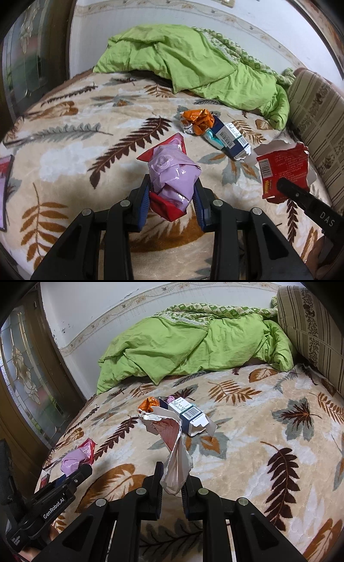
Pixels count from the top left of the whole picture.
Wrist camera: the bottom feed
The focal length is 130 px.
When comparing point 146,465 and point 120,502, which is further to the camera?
point 146,465

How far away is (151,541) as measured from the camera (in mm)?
132

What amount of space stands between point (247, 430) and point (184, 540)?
0.216 metres

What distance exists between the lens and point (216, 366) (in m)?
0.470

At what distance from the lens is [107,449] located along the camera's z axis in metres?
0.315

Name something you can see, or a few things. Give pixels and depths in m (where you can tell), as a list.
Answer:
- glass-panelled wooden door [28, 383]
- carton [187, 415]: 0.248 m
- torn red-and-white packet [172, 446]

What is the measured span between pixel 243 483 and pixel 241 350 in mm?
504

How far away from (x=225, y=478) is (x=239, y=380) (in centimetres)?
34.5

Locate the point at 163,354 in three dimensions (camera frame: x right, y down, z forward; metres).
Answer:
(-0.024, -0.308, 0.473)

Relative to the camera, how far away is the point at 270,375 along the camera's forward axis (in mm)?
346

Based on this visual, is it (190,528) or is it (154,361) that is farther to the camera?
(154,361)

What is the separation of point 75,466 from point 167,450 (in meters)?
0.172

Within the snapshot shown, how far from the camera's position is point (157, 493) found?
7.9 centimetres

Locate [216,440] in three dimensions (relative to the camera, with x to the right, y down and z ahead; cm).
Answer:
(8.8, 1.9, 23.6)

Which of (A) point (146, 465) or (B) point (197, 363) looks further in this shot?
(B) point (197, 363)

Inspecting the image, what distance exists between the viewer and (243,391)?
0.320 meters

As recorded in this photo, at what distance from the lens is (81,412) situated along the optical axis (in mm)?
661

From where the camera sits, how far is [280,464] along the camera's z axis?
0.478 ft
